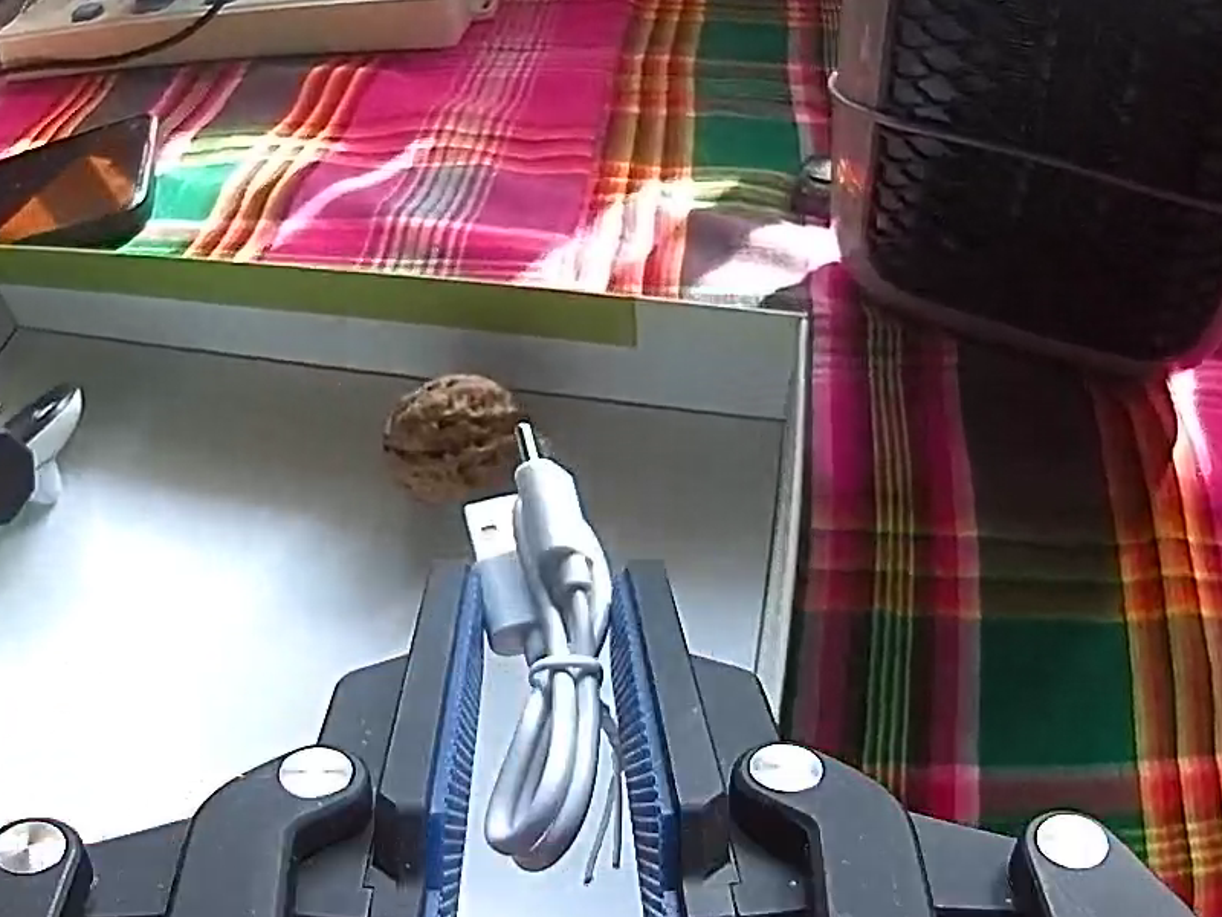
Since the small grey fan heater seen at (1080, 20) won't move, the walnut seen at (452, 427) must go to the right in the image to meet it.
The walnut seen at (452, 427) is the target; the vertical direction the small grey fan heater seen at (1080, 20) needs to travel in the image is down.
